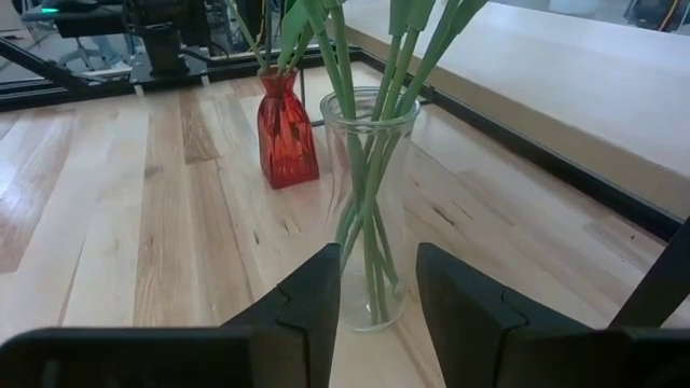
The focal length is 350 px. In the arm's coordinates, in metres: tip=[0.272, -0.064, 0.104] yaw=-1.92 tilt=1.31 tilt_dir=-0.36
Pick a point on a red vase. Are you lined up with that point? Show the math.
Red vase: pixel (286, 139)
Spot straight below the gripper: below the image
Offset right in the image ≈ -0.066 m
Offset up in the image ≈ 0.232 m
Image right, in the arm's axes = (cos(yaw), sin(yaw)) = (cos(-1.92), sin(-1.92)) = (-0.342, -0.940)
Image up, in the arm's axes = (-sin(yaw), cos(yaw)) = (0.940, -0.342)
Move = offset right × image right + offset up × image up = -0.066 × (-0.342, -0.940) + 0.232 × (0.940, -0.342) = (0.241, -0.017) m
New position = tip + move = (0.272, -0.064) + (0.241, -0.017) = (0.513, -0.081) m
Length of the move = √(0.241² + (-0.017)²) = 0.242 m
Lined up (within 0.02 m)? 0.242 ≥ 0.02, so no
